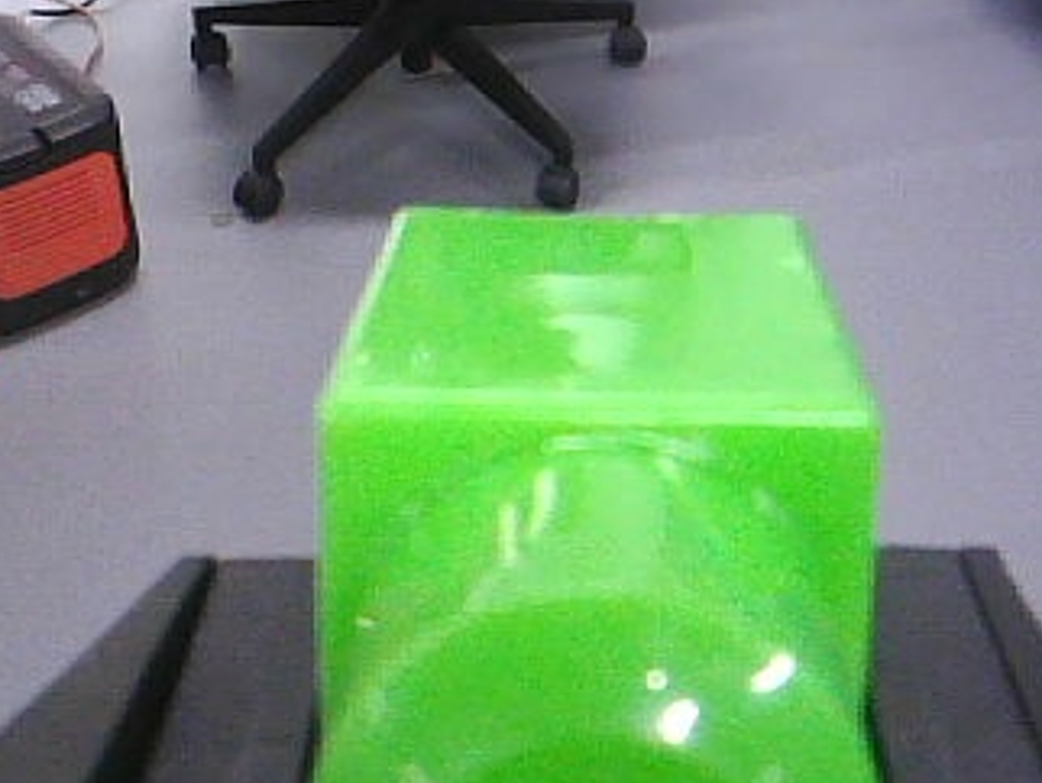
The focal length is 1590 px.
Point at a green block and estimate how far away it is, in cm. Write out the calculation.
Location: (597, 376)
Edges: (318, 629), (872, 629)
Apparent span = 872 - 318 = 554 px
Actual span ~ 3.3 cm
Distance from the camera = focal length * actual span / apparent span = 1590 * 3.3 / 554 = 9.5 cm
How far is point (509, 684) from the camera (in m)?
0.082
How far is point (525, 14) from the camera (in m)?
2.221
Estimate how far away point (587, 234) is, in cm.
11.8
